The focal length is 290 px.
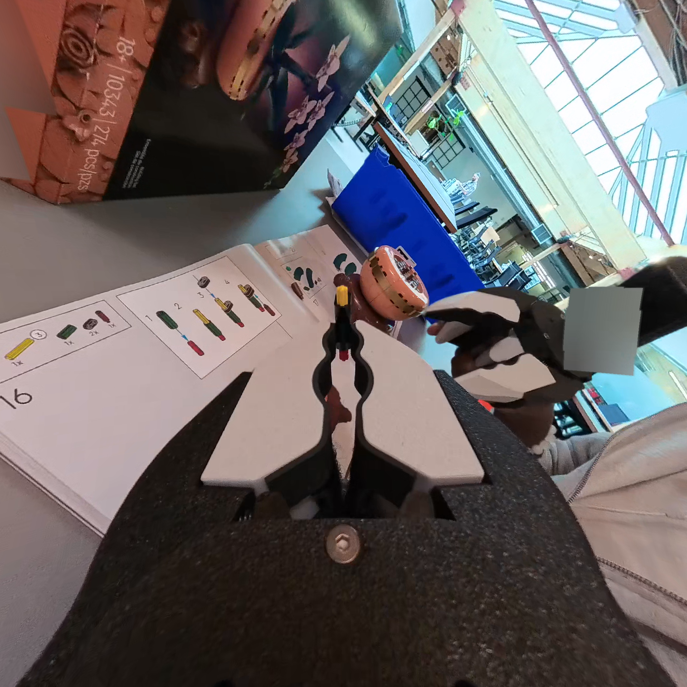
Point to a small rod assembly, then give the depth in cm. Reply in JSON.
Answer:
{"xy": [342, 320], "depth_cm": 12.8}

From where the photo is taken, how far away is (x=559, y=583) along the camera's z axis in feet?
0.156

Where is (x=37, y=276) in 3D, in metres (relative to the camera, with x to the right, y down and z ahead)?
(-0.133, -0.029, 0.125)

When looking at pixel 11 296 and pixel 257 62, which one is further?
pixel 257 62

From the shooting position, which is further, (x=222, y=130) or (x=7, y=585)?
(x=222, y=130)

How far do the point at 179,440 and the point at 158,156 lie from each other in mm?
181

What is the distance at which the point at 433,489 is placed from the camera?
0.062m

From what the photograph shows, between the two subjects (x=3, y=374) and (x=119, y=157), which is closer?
(x=3, y=374)

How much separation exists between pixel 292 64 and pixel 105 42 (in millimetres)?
122

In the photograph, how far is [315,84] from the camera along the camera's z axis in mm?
226

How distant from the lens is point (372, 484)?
2.97 inches

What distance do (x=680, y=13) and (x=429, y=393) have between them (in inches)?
183.32

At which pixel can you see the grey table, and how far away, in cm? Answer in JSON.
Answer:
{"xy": [130, 227], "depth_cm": 17.2}

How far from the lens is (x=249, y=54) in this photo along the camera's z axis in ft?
0.524

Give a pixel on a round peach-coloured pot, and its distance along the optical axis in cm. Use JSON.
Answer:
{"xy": [394, 288], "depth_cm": 26.6}

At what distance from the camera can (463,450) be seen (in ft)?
0.227

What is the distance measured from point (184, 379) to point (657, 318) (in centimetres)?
29.7

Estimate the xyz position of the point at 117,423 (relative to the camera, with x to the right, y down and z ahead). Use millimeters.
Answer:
(-93, 33, 118)

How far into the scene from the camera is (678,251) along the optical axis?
475.5 cm

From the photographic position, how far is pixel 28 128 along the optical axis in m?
0.122

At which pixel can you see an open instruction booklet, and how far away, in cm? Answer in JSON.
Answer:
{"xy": [111, 371], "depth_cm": 12.6}
